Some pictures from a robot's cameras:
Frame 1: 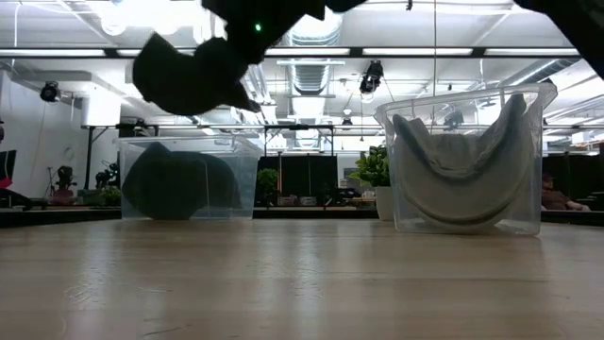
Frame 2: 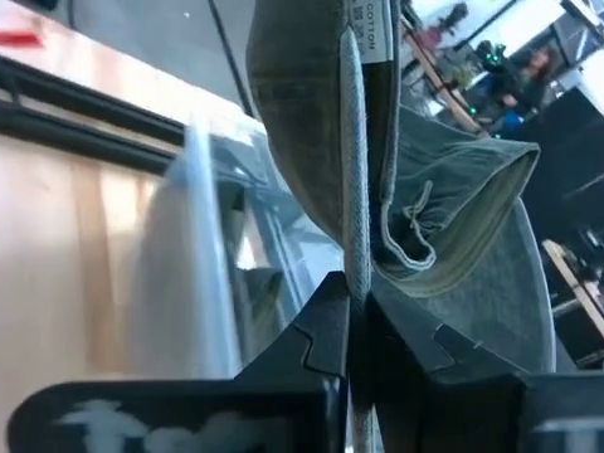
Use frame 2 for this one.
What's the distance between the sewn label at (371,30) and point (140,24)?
Around 2.549 m
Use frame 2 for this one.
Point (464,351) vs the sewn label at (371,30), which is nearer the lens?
Point (464,351)
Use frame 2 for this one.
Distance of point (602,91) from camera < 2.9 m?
Nope
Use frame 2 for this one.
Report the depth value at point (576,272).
Around 3.111 m
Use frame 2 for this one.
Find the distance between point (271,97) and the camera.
Around 0.114 m
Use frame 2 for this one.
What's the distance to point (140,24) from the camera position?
Around 2.249 m
